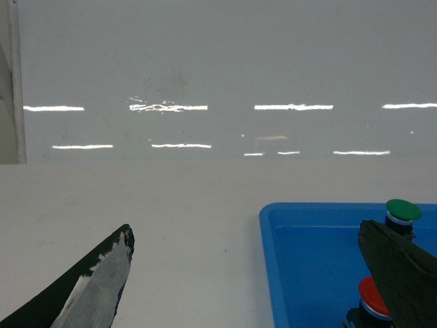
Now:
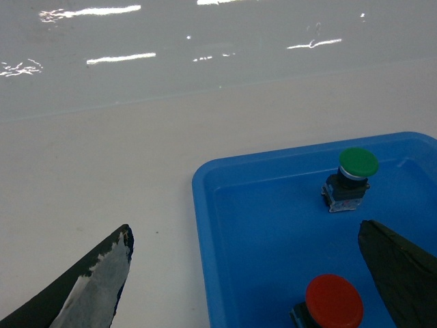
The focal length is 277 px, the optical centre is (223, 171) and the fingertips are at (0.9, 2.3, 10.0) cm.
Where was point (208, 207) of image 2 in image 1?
[272, 234]
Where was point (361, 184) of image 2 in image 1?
[407, 230]
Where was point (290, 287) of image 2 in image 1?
[341, 307]
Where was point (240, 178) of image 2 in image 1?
[298, 221]
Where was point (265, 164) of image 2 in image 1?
[320, 211]
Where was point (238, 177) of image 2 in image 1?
[297, 220]
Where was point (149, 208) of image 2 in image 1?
[220, 233]
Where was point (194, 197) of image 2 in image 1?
[261, 227]
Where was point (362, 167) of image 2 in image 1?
[407, 212]
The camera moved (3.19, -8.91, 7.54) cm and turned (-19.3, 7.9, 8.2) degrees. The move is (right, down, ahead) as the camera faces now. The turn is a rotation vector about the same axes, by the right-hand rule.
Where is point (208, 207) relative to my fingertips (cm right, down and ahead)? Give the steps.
Match in image 1: (272, 234)
Lens distortion: small
With the camera's turn undone = (272, 234) rotated by (19.3, -7.9, -8.2) degrees = (234, 135)
Parallax in y = 135 - 207 = -72 px
Pixels from centre = 135 - 171 = -36 px
Depth = (focal length × move down - pixels from centre × move ahead) / parallax = (277 × (-8.91) - (-36) × 7.54) / (-72) = (-2468.07 - (-271.44)) / (-72) = -2196.63 / (-72) = 30.5 cm
Right of the camera = (x - centre x) × depth / focal length = (208 - 223) × 30.5 / 277 = -1.7 cm
Down from the camera = (y - centre y) × depth / focal length = (207 - 171) × 30.5 / 277 = 4.0 cm
From the fingertips = (right, down, depth) - fingertips = (-1.7, 4.0, 30.5) - (0.9, 2.3, 10.0) = (-2.6, 1.7, 20.5) cm
Would the fingertips close on that exact spot? no
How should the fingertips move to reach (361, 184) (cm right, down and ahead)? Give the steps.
Match in image 1: (407, 230)
Lens distortion: small
With the camera's turn undone = (407, 230) rotated by (19.3, -7.9, -8.2) degrees = (356, 113)
Parallax in y = 113 - 184 = -71 px
Pixels from centre = 113 - 171 = -58 px
Depth = (focal length × move down - pixels from centre × move ahead) / parallax = (277 × (-8.91) - (-58) × 7.54) / (-71) = (-2468.07 - (-437.32)) / (-71) = -2030.75 / (-71) = 28.6 cm
Right of the camera = (x - centre x) × depth / focal length = (361 - 223) × 28.6 / 277 = 14.2 cm
Down from the camera = (y - centre y) × depth / focal length = (184 - 171) × 28.6 / 277 = 1.3 cm
From the fingertips = (right, down, depth) - fingertips = (14.2, 1.3, 28.6) - (0.9, 2.3, 10.0) = (13.3, -1.0, 18.6) cm
Would the fingertips close on that exact spot? no
